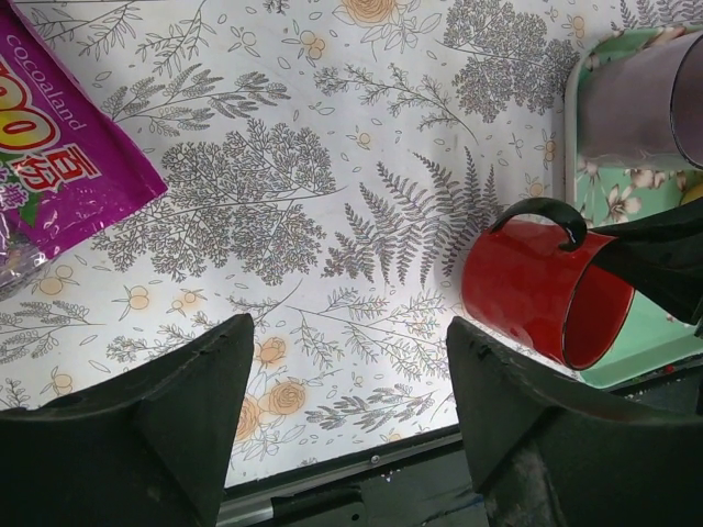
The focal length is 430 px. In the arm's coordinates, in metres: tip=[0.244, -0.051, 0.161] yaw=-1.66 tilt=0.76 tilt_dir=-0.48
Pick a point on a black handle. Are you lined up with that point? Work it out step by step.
Black handle: at (553, 209)
Spot straight below the gripper: (273, 258)
Gap right in the image ≈ 0.143 m
Gap up in the image ≈ 0.036 m
Image right, in the arm's axes = (cos(yaw), sin(yaw)) = (cos(-1.66), sin(-1.66)) = (-0.089, -0.996)
Image up, in the arm's axes = (-sin(yaw), cos(yaw)) = (0.996, -0.089)
Move = gap right * image right + gap up * image up = 0.143 * (-0.089, -0.996) + 0.036 * (0.996, -0.089) = (0.023, -0.146) m
Target = tip + move = (0.244, -0.051) + (0.023, -0.146) = (0.267, -0.197) m
Length of the move = sqrt(0.023^2 + (-0.146)^2) = 0.148 m
Lined up (within 0.02 m)? 0.148 >= 0.02, so no
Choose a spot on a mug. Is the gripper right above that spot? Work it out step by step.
Mug: at (533, 284)
Spot straight below the gripper: (273, 258)
Gap right in the image ≈ 0.142 m
Gap up in the image ≈ -0.010 m
Image right, in the arm's axes = (cos(yaw), sin(yaw)) = (cos(-1.66), sin(-1.66)) = (-0.089, -0.996)
Image up, in the arm's axes = (-sin(yaw), cos(yaw)) = (0.996, -0.089)
Move = gap right * image right + gap up * image up = 0.142 * (-0.089, -0.996) + (-0.010) * (0.996, -0.089) = (-0.023, -0.141) m
Target = tip + move = (0.244, -0.051) + (-0.023, -0.141) = (0.221, -0.192) m
Length of the move = sqrt((-0.023)^2 + (-0.141)^2) = 0.143 m
Lined up (within 0.02 m)? 0.143 >= 0.02, so no
